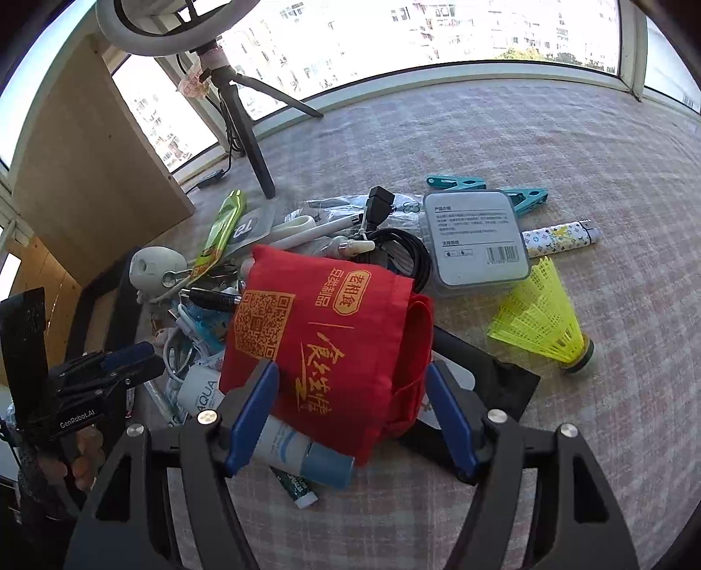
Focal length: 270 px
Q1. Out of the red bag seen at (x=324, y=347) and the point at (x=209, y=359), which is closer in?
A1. The red bag seen at (x=324, y=347).

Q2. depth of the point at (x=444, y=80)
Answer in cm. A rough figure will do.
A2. 32 centimetres.

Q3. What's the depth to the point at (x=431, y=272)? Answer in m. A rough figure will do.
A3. 0.17 metres.

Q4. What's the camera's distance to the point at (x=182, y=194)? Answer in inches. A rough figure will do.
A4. 14 inches.

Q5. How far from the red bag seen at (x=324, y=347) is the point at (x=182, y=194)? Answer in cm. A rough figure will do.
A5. 39 centimetres.

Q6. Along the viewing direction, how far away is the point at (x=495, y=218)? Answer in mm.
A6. 160 millimetres.

